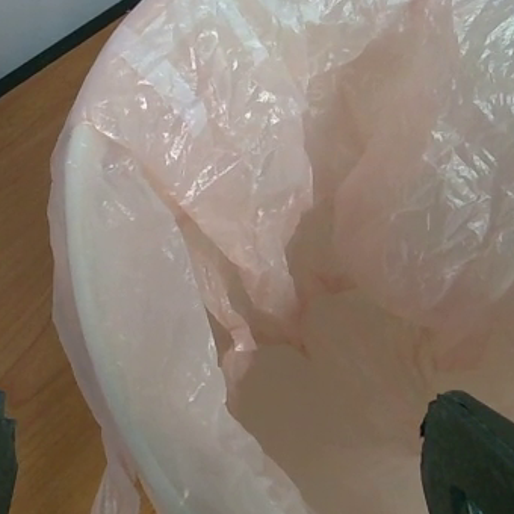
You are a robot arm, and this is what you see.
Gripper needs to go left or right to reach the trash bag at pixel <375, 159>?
Right, no doubt.
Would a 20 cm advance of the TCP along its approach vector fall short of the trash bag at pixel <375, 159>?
no
